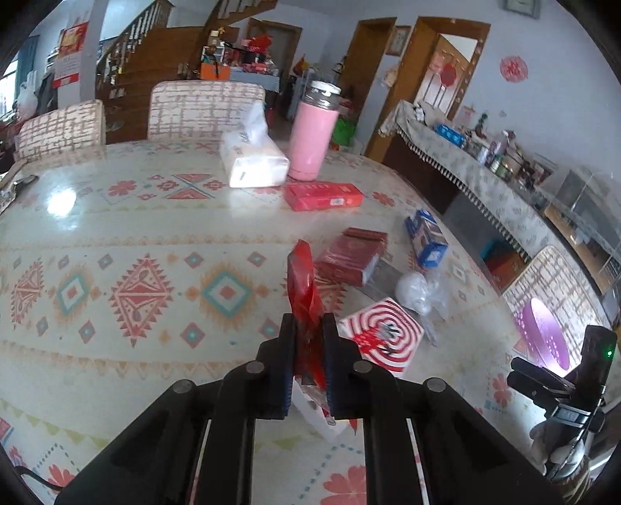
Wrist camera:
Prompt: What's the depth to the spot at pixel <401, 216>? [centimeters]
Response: Measured from the camera, the spot at pixel <401, 216> is 44.2 centimeters away.

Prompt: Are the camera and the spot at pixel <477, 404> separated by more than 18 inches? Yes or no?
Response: No

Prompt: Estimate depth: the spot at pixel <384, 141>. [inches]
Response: Relative to the camera, the spot at pixel <384, 141> sits at a depth of 87.9 inches.

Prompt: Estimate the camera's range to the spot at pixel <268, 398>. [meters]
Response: The spot at pixel <268, 398> has a depth from the camera of 0.067 meters.

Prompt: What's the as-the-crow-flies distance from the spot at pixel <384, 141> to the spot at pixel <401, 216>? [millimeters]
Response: The estimated distance from the spot at pixel <401, 216> to the spot at pixel <384, 141> is 2224 millimeters.

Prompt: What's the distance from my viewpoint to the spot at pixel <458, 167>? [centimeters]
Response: Relative to the camera, the spot at pixel <458, 167> sits at a depth of 106.8 centimeters.

